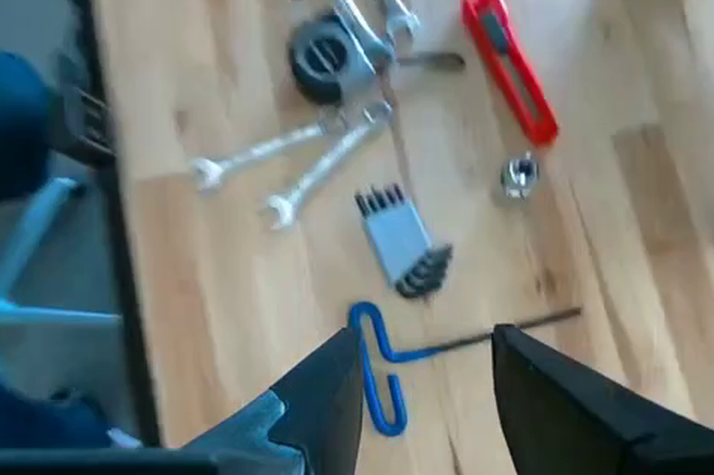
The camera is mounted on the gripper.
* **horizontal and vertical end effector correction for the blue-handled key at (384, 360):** Left: 1.2 centimetres, down: 14.9 centimetres.
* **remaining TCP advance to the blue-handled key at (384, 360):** 23.6 centimetres.
